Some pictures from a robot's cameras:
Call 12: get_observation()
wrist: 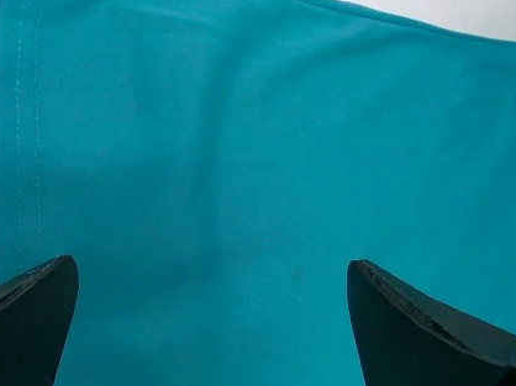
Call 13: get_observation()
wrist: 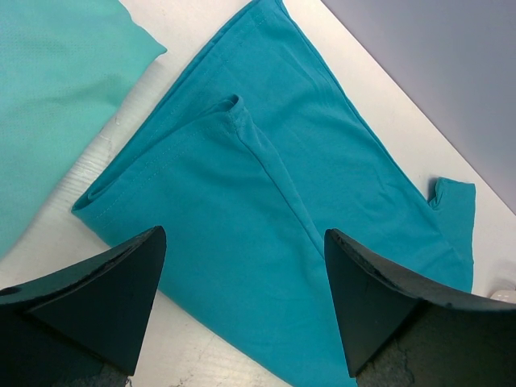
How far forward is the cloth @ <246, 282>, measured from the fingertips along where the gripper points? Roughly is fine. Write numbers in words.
Forty-four millimetres
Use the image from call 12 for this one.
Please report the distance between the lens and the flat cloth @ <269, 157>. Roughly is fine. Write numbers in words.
Two hundred forty-eight millimetres
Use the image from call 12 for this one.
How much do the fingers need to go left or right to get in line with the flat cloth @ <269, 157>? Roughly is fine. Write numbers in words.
Right by twenty-four millimetres
